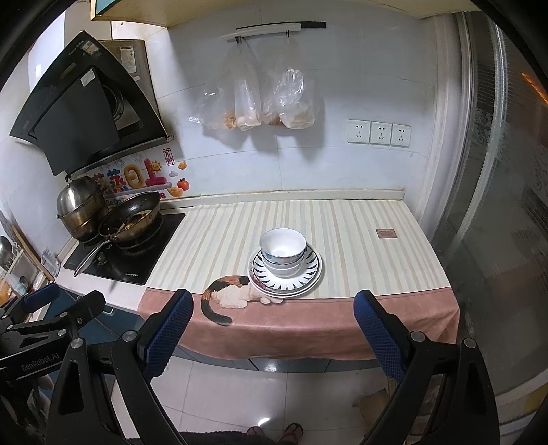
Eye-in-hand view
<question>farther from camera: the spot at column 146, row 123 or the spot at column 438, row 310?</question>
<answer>The spot at column 146, row 123, it's more distant.</answer>
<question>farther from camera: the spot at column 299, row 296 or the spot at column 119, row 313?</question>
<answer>The spot at column 119, row 313, it's more distant.</answer>
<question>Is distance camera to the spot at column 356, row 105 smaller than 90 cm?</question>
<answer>yep</answer>
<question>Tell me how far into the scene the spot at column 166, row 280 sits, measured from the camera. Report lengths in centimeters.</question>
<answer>That's 62.3 cm.</answer>
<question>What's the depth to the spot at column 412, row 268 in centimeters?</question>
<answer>54.9 cm, roughly.</answer>
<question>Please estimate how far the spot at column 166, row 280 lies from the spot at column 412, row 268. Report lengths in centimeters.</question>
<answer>78.9 cm or so.</answer>
